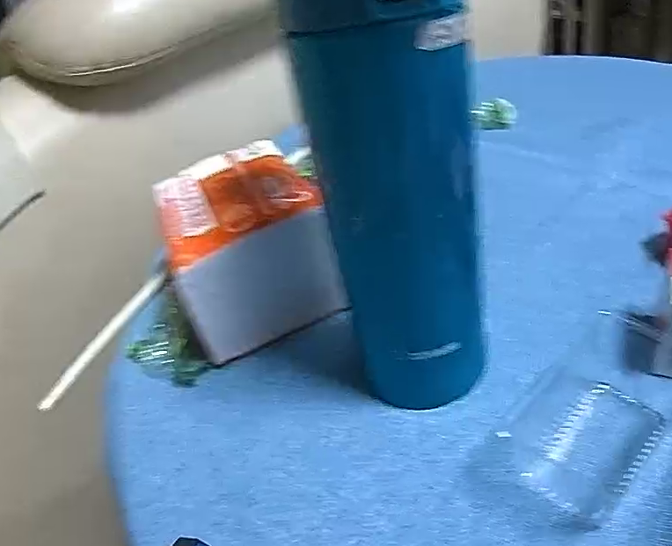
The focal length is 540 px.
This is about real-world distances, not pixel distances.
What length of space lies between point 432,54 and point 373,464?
0.17m

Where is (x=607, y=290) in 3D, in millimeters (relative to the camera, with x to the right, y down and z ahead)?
(157, 6, 288)

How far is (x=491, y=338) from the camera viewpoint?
278mm

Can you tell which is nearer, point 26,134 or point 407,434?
point 407,434

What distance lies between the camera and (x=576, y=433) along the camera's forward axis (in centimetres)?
21.8

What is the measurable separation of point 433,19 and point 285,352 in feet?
0.66

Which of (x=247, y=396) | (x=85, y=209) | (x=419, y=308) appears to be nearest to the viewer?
(x=419, y=308)

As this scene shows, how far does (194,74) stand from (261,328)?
32.7 cm

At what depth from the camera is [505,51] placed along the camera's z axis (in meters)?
0.86

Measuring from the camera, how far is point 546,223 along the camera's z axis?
13.85 inches

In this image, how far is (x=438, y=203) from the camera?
20.3cm

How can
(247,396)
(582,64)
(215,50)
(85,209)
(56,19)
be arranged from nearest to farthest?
(247,396) < (56,19) < (85,209) < (215,50) < (582,64)

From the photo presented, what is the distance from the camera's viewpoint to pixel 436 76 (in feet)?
0.57

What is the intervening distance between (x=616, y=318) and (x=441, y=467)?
5.24 inches

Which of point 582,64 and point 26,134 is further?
point 582,64

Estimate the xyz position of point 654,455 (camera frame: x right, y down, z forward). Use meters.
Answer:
(0.140, 0.077, 0.198)

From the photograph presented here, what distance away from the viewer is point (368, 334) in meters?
0.24

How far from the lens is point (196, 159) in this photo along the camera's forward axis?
1.749 ft

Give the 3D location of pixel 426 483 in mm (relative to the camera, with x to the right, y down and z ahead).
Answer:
(38, 90, 218)

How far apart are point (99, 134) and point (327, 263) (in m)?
0.30

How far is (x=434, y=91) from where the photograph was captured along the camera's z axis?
17.8 cm

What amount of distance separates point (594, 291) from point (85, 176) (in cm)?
42.8

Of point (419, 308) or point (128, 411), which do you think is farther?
point (128, 411)
